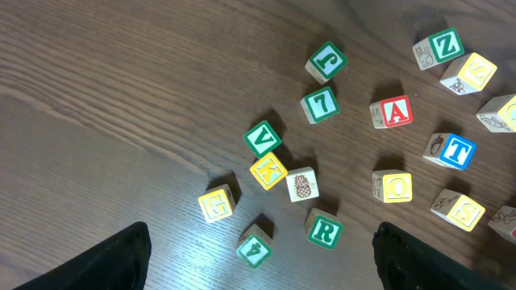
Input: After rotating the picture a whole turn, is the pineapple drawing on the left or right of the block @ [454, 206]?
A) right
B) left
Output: B
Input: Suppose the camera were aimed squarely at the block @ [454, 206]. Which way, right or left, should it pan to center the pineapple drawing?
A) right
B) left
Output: B
